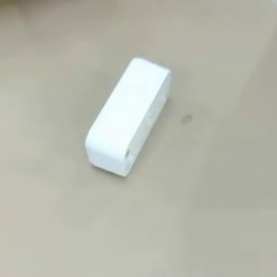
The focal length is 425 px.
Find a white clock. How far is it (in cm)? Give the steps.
Location: (127, 116)
Edges: (100, 168), (155, 64)
Size in the image = sqrt((155 - 100)^2 + (168 - 64)^2) = 118 px
Actual size ≈ 13.7 cm
Depth = focal length * actual size / size in the image = 425 * 13.7 / 118 = 49.3 cm
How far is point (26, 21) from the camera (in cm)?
61.5
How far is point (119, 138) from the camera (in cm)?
45.1
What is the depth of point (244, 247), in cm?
47.5
